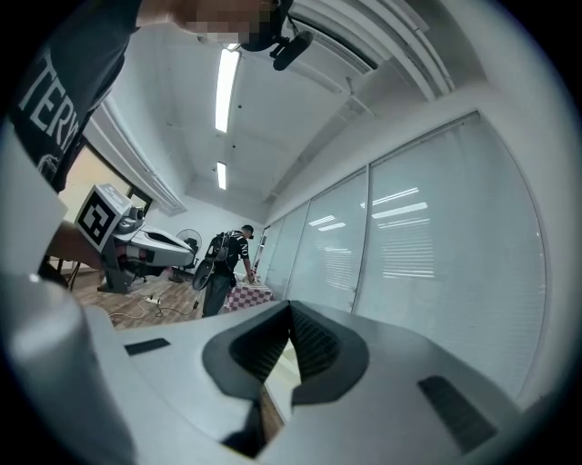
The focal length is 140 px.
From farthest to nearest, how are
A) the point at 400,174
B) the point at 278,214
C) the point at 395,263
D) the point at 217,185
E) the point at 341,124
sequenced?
the point at 217,185 → the point at 278,214 → the point at 341,124 → the point at 400,174 → the point at 395,263

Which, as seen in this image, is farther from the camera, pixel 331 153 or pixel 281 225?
pixel 281 225

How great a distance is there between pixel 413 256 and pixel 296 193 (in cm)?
262.8

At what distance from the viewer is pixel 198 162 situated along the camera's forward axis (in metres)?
3.50

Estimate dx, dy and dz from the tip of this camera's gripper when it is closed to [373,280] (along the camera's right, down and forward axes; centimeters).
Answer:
(55.3, 27.0, 70.5)

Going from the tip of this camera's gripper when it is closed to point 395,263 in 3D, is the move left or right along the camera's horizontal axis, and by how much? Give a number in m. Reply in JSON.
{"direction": "right", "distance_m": 0.645}

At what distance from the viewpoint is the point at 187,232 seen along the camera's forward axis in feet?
11.33

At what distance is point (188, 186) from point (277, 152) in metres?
3.65

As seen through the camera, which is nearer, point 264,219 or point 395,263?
point 395,263

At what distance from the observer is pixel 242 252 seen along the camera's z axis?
1971 millimetres

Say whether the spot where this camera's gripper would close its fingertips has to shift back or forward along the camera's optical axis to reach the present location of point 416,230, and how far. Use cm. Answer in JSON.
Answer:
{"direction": "forward", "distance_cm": 55.3}

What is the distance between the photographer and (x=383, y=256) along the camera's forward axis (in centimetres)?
81.2

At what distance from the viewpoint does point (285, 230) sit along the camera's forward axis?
2.79 metres

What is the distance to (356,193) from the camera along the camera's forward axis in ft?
4.22

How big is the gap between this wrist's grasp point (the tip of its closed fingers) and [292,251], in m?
2.04

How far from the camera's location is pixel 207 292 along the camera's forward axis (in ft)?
5.79

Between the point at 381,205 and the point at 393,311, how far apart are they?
0.76 metres

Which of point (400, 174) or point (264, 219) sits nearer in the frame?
point (400, 174)

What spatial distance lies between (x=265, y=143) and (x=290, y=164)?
71.3 centimetres

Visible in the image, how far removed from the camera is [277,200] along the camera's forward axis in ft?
14.73

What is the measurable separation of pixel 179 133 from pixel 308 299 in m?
4.42

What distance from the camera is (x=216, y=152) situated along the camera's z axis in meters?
3.05

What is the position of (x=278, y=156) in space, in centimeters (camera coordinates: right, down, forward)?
(-29.0, -171.9, 289.1)

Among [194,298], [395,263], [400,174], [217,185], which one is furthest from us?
[217,185]

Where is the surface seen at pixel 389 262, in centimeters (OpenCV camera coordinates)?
(62.3, 19.7, 75.4)

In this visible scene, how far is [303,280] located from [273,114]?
265.4 cm

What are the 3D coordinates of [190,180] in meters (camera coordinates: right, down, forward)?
(-3.585, -1.841, 4.072)
